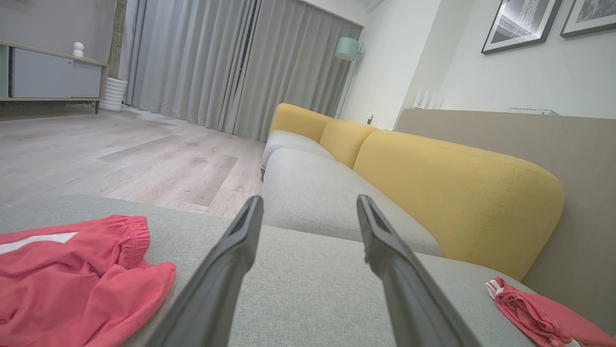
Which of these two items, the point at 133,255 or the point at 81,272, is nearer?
the point at 81,272

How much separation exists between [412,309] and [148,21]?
13.601ft

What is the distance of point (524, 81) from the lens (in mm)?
1266

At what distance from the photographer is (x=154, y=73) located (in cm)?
312.3

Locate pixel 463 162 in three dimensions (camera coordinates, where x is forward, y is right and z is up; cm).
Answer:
(85.4, 57.0, 8.0)

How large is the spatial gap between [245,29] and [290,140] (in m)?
2.149

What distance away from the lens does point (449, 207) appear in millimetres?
844

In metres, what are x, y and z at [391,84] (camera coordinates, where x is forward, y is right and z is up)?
(2.182, 0.770, 0.932)

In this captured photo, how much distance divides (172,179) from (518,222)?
1.648m

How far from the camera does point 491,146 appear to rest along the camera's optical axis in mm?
1093

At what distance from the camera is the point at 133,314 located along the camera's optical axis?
183 millimetres

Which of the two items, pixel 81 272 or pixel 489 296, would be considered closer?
pixel 81 272

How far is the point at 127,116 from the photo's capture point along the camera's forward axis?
8.413ft

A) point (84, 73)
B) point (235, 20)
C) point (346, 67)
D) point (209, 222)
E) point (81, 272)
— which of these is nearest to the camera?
point (81, 272)

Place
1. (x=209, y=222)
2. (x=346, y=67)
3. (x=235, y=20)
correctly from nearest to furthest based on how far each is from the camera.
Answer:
(x=209, y=222)
(x=235, y=20)
(x=346, y=67)

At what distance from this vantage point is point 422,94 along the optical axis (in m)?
1.879

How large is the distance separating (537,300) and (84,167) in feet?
6.004

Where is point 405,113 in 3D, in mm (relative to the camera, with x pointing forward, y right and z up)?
(1877, 781, 572)

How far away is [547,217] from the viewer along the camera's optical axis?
2.363ft

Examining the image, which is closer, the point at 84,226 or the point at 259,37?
the point at 84,226

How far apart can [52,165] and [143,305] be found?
4.917 feet

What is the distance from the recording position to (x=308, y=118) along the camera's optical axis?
110.39 inches

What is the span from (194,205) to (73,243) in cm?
106.1
